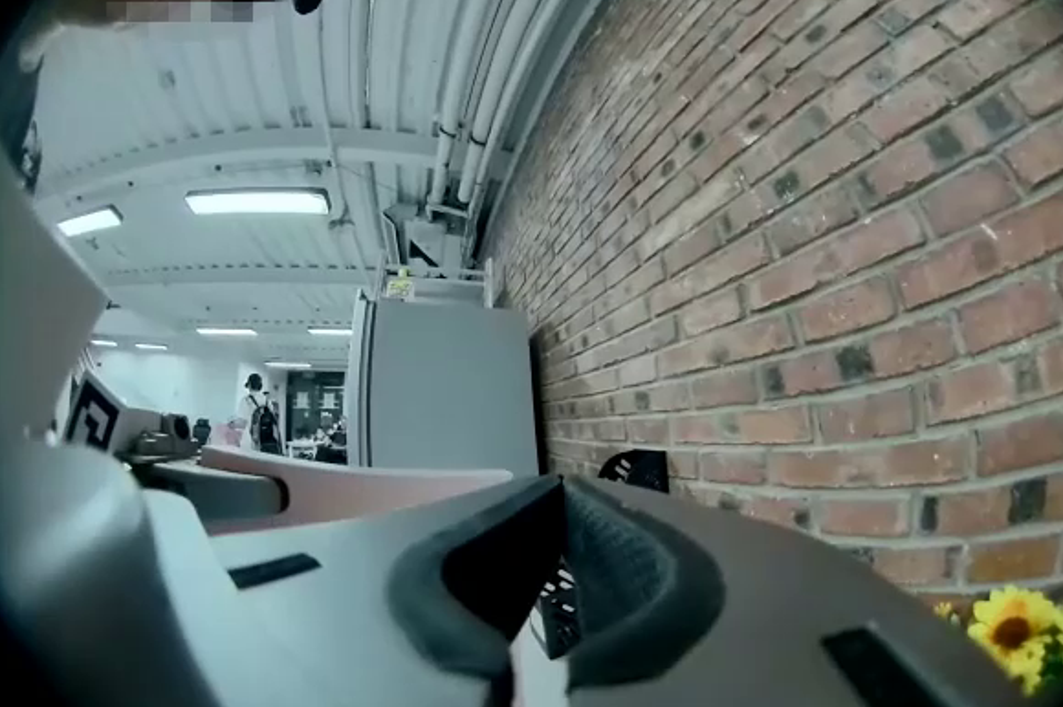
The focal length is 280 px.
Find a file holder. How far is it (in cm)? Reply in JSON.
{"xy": [635, 471], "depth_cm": 45.3}
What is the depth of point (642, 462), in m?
0.46
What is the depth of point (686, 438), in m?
0.43
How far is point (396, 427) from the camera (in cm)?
67.1
